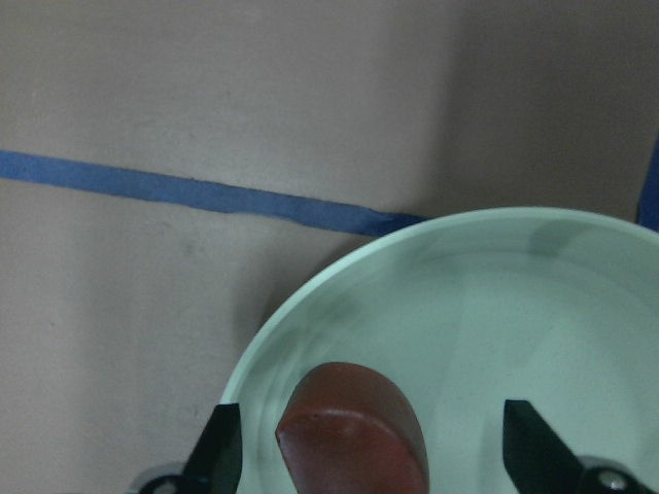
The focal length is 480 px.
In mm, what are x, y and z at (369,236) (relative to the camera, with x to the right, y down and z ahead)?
(13, -5, 171)

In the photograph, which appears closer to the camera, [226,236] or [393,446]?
[393,446]

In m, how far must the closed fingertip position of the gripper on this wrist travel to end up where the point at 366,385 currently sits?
0.012

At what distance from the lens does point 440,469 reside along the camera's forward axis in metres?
0.187

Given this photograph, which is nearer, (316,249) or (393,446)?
(393,446)

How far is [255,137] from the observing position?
16.3 cm

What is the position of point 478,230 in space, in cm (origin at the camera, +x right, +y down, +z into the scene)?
(4.5, -0.6, 14.8)

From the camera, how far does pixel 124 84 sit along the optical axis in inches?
6.30

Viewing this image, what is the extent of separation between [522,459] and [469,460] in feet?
0.163

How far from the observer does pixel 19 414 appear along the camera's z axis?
191 millimetres

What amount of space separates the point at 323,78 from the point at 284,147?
26 mm

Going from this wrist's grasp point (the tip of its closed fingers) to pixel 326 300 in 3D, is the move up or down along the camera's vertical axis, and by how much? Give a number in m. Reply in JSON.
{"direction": "up", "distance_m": 0.040}

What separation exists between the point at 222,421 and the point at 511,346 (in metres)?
0.104

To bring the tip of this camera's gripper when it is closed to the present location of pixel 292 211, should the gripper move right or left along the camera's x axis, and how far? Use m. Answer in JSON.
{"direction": "left", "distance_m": 0.026}

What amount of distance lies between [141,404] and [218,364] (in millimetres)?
36

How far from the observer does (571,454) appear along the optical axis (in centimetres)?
11.5

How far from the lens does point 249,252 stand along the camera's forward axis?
172 millimetres

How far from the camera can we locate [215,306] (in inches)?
6.99

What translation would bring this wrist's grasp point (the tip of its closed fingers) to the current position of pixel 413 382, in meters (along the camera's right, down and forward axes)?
(0.018, -0.008, 0.017)

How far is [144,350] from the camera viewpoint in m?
0.183

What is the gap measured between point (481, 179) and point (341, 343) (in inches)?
2.97

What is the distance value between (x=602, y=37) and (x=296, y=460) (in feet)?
0.547

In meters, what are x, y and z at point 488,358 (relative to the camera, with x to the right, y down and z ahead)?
(0.057, 0.040, 0.175)

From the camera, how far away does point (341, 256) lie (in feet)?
0.564
